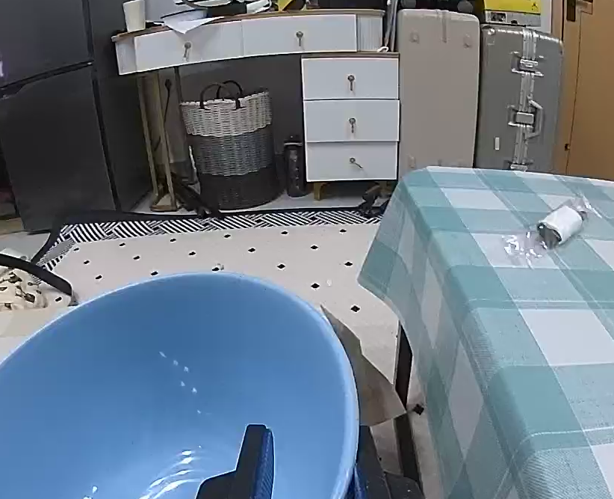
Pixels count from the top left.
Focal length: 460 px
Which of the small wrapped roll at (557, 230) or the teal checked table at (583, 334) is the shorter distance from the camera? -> the teal checked table
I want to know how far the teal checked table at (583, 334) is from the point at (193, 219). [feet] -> about 5 feet
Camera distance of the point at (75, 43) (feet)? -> about 5 feet
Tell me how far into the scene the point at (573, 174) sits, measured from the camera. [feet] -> about 7 feet
